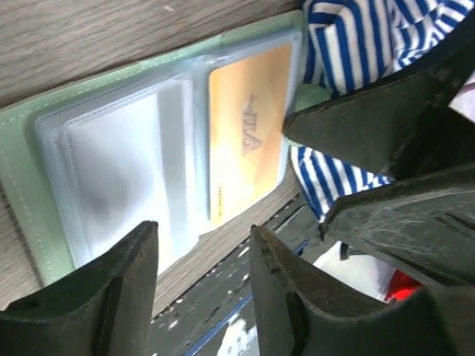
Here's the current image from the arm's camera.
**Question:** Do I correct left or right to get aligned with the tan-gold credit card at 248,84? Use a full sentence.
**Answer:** To center on the tan-gold credit card at 248,84, the arm must translate right.

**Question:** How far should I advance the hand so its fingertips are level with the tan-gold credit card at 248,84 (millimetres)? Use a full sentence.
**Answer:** Ignoring sideways offset, the tan-gold credit card at 248,84 is ahead of the fingertips along the tool axis by 66 millimetres.

